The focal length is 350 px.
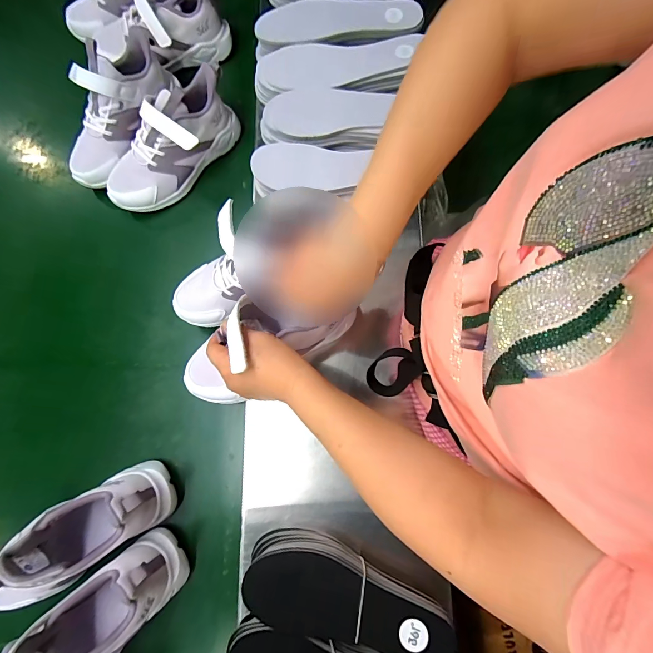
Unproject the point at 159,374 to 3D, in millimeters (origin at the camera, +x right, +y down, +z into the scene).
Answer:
(-229, 66, 485)

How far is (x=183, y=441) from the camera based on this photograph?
466 millimetres

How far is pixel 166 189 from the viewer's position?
51.9 centimetres

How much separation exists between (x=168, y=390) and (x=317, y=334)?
233 mm

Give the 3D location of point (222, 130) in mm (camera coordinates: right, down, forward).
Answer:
(-157, -294, 531)

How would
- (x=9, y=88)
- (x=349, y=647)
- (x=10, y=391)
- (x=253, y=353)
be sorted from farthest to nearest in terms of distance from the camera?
(x=9, y=88), (x=10, y=391), (x=349, y=647), (x=253, y=353)

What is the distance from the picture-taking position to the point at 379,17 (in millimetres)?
529

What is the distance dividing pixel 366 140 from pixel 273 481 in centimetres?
47.2

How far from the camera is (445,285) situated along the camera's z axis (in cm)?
29.7

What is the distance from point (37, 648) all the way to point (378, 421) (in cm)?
40.8

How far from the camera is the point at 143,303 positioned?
1.660 feet

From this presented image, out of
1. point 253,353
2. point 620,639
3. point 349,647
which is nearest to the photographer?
point 620,639

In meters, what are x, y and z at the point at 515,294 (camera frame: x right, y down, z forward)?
(0.108, -0.018, 0.201)

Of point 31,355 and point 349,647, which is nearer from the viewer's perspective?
point 349,647

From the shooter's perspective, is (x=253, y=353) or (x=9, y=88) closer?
(x=253, y=353)

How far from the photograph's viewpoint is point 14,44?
0.723 meters

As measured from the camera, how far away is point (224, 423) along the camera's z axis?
0.472 m

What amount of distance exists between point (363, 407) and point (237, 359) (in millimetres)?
118

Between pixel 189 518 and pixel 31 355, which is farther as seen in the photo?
pixel 31 355

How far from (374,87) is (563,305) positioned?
0.468m

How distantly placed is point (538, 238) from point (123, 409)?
511 mm

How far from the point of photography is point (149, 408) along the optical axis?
18.77 inches

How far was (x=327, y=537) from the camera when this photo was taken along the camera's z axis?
40.1 cm
